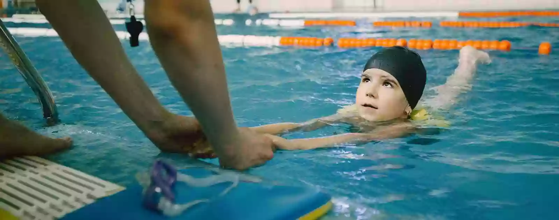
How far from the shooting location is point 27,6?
15.5 meters

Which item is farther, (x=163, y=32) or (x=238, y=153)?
(x=238, y=153)

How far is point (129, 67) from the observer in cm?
192

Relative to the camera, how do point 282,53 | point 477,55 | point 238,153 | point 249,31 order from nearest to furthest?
point 238,153 → point 477,55 → point 282,53 → point 249,31

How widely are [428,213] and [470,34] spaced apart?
6157 mm

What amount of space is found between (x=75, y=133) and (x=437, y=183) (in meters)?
1.95

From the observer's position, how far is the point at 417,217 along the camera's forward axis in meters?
1.72

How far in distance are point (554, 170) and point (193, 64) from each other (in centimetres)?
168

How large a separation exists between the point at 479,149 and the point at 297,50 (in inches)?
170

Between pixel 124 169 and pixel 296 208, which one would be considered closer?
pixel 296 208

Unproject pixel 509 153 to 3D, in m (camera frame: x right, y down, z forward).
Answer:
(1.15, 0.22, 2.50)

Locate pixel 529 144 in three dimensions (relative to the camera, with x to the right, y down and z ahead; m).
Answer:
(1.31, 0.18, 2.62)

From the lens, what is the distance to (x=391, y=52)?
289 cm

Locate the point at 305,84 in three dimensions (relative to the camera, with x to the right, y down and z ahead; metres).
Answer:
(0.23, -0.23, 4.46)

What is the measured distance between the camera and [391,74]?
9.25 feet

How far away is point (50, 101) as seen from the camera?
2.95m

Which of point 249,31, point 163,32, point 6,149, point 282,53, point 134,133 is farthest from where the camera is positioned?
point 249,31

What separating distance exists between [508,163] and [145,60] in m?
4.75

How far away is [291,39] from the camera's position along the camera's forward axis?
23.5ft

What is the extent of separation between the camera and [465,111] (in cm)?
331

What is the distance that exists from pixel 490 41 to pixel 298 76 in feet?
9.26

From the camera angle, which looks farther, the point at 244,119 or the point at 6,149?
the point at 244,119

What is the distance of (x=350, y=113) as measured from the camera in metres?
3.14
